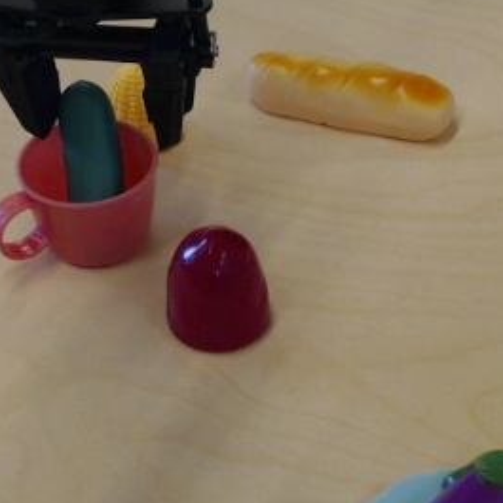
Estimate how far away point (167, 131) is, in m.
0.469
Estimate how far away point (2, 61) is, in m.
0.453
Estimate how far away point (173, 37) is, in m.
0.435
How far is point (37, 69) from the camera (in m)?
0.472
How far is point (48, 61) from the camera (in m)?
0.483
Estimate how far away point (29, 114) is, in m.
0.478
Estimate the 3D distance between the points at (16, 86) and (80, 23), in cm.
4.8
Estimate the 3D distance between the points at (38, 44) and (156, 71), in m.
0.052
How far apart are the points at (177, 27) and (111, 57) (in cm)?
3.2
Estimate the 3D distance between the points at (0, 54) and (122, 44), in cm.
4.8
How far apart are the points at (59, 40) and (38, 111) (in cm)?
3.9
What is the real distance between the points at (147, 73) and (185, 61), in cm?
1.5
